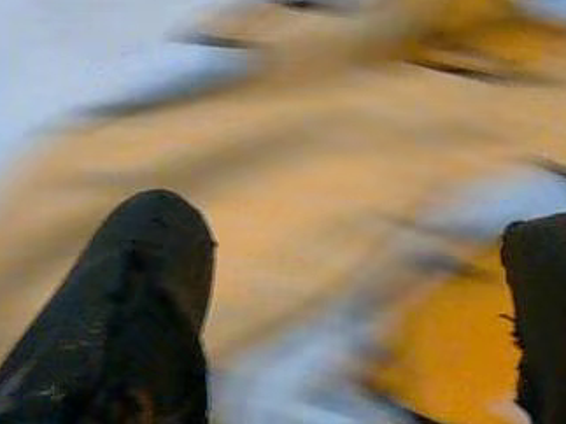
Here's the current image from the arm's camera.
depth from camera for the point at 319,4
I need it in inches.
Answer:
14.6 in.
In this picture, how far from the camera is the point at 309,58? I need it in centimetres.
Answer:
36.1 cm.
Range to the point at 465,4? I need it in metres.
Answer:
0.387 m.
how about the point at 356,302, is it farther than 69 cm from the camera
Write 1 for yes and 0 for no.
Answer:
0
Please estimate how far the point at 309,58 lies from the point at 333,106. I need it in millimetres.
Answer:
32 mm.
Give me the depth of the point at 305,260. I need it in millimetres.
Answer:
301 mm.
